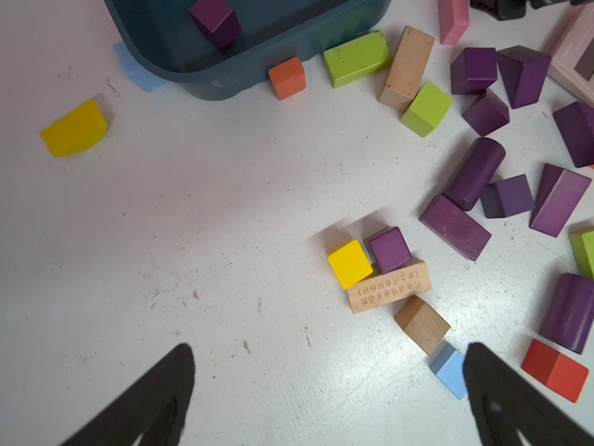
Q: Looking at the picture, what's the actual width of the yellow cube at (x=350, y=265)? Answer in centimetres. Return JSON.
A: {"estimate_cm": 2.9}
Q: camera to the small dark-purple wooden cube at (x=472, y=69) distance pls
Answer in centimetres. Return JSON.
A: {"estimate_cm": 24.8}
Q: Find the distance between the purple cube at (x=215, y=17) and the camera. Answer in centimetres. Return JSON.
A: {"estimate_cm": 23.9}
